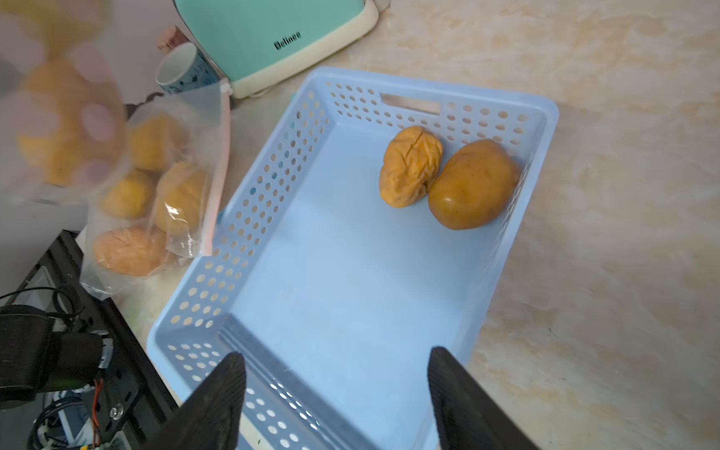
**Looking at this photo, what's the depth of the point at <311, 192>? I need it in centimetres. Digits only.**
36.0

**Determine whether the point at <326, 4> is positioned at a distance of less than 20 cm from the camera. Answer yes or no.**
no

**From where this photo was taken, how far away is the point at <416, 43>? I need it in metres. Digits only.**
0.400

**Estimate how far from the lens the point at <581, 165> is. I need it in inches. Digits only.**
11.2

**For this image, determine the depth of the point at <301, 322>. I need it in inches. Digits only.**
12.1

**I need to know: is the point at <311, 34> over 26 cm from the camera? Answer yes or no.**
yes

